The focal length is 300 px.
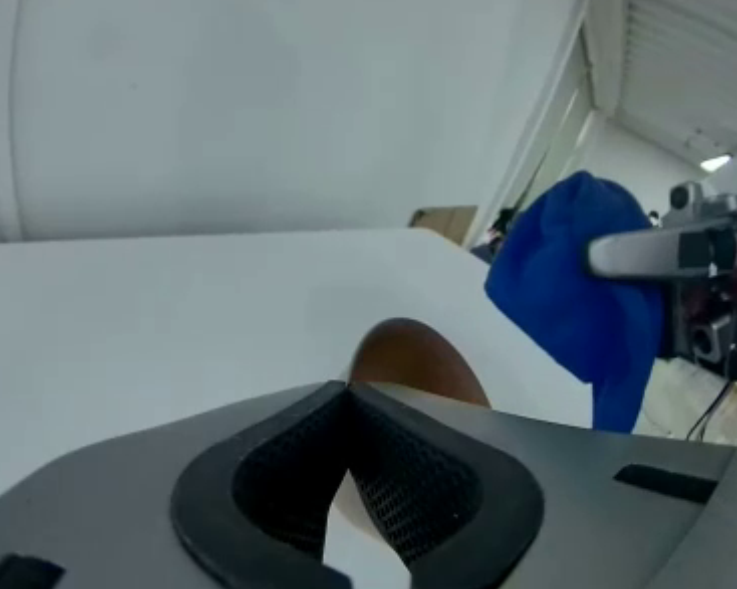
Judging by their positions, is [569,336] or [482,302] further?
[482,302]

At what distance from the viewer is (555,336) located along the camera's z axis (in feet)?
0.609

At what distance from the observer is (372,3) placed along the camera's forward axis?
422 millimetres

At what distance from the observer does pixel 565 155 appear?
3554 mm

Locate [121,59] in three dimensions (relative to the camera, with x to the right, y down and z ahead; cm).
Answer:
(-32.1, -29.4, 24.4)

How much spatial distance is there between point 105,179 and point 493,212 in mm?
1852

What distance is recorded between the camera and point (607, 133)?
3.729m

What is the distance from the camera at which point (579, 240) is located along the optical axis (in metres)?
0.168

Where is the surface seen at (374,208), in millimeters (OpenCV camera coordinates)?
(20, -255, 876)

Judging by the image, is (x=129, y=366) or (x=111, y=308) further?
(x=111, y=308)

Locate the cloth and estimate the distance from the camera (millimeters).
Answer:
[581,294], 169 millimeters

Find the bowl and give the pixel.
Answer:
(414, 362)

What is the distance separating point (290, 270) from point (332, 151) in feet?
1.052

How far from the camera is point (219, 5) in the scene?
0.908 feet

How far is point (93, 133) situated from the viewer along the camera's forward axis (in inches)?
11.02

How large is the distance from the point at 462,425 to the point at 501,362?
0.424m

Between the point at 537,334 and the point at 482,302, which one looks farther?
the point at 482,302

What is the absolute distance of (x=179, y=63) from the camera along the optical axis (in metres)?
0.302

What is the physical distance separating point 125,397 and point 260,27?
0.523 meters
